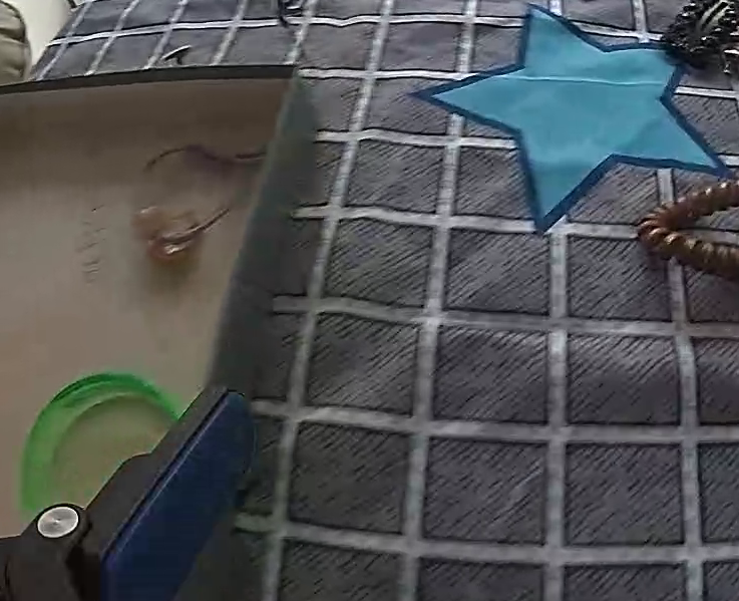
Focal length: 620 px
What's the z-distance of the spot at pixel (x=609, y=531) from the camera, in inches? 6.7
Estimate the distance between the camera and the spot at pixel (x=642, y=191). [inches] 8.7
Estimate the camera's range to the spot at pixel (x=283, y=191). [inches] 9.0
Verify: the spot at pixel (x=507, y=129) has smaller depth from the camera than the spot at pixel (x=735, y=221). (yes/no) no
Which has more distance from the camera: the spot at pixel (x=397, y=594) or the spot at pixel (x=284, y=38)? spot at pixel (x=284, y=38)
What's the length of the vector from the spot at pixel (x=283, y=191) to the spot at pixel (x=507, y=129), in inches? 3.8
